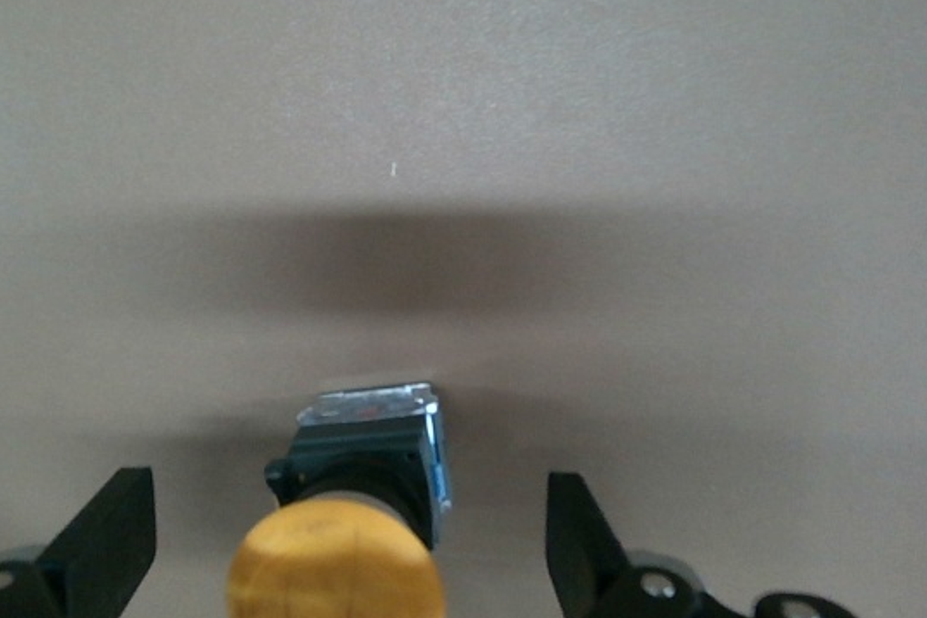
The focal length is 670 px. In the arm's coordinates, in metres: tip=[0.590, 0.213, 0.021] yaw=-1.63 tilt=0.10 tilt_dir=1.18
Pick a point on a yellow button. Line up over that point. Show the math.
Yellow button: pixel (339, 589)
Spot straight below the gripper: (357, 489)
Gap right in the image ≈ 0.005 m (measured parallel to the ground, though from here the point appears left of the landing spot)
Gap up in the image ≈ 0.005 m (measured parallel to the ground, though from here the point appears below the landing spot)
Image right, in the arm's axes = (cos(yaw), sin(yaw)) = (cos(-1.63), sin(-1.63)) = (-0.059, -0.998)
Image up, in the arm's axes = (-sin(yaw), cos(yaw)) = (0.998, -0.059)
Move = gap right × image right + gap up × image up = 0.005 × (-0.059, -0.998) + 0.005 × (0.998, -0.059) = (0.005, -0.005) m
Target = tip + move = (0.590, 0.213) + (0.005, -0.005) = (0.595, 0.208) m
Length of the move = √(0.005² + (-0.005)²) = 0.007 m
Lined up already (within 0.02 m)? 0.007 < 0.02, so yes
